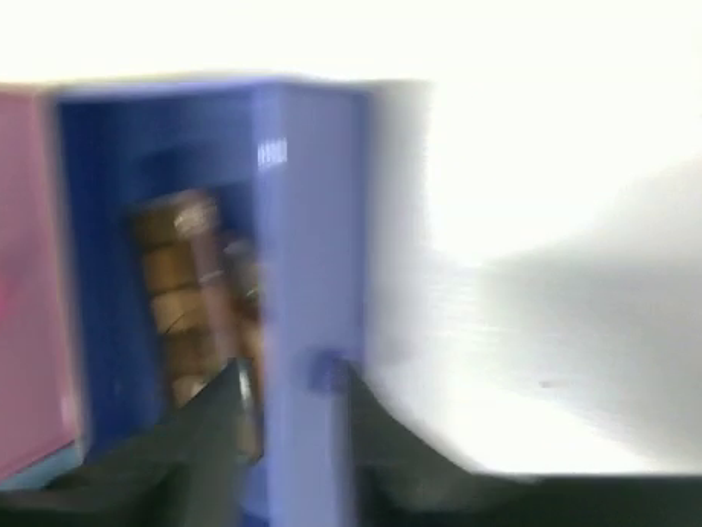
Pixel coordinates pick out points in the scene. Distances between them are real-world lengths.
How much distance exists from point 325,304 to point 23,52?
0.256m

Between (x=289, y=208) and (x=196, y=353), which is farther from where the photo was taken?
(x=196, y=353)

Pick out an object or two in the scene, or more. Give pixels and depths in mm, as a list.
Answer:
- blue drawer (318,243): 220 mm

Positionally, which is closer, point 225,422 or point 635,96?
point 225,422

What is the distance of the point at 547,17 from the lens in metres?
0.218

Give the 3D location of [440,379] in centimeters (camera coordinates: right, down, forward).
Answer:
(3.8, 5.1, 26.1)

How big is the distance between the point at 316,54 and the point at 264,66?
0.027 meters

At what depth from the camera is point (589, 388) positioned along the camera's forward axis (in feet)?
0.764

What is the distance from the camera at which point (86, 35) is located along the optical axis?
320 mm

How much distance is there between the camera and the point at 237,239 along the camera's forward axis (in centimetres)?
29.1

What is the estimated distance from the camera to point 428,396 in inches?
10.43

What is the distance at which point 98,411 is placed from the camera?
308mm

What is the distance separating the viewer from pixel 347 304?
25.0 centimetres

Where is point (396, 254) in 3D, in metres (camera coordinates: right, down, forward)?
(0.019, -0.004, 0.260)

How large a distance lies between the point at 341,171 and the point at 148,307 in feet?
0.417

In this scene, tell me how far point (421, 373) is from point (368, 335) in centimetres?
2.9

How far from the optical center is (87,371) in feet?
0.988

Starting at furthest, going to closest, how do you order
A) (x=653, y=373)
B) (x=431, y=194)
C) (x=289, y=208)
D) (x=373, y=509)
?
1. (x=431, y=194)
2. (x=653, y=373)
3. (x=289, y=208)
4. (x=373, y=509)
